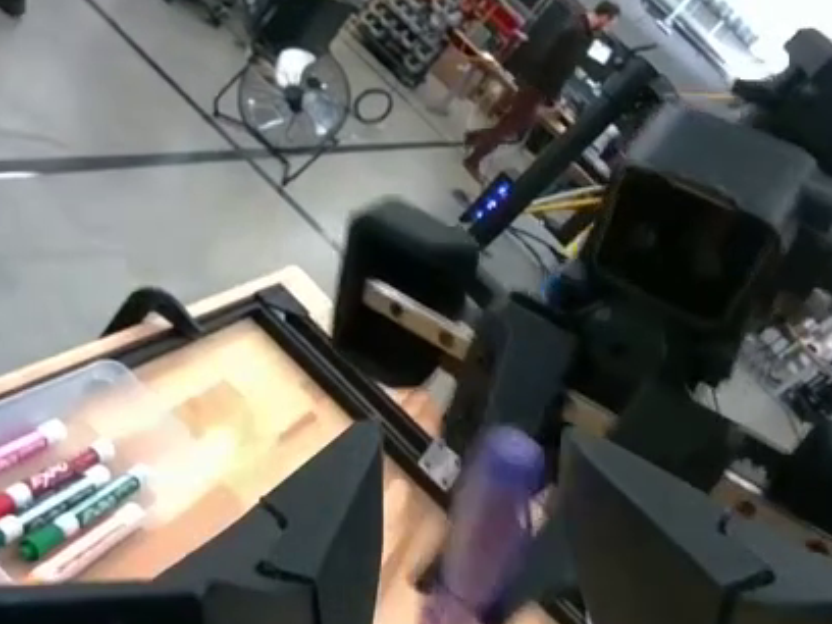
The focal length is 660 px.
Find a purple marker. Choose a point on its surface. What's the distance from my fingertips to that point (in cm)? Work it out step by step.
Where the fingertips would meet: at (481, 454), depth ≈ 11.0 cm
Purple marker: at (488, 539), depth ≈ 14.5 cm
Forward = object depth − fingertip depth = 14.5 − 11.0 = 3.5 cm
Right of the fingertips ≈ 0.5 cm
Down from the fingertips ≈ 2.5 cm
Straight-line distance = √(forward² + right² + down²) = √(3.5² + 0.5² + 2.5²) = 4.3 cm
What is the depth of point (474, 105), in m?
5.21
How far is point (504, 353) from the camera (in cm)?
18.7
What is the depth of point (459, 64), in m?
5.11
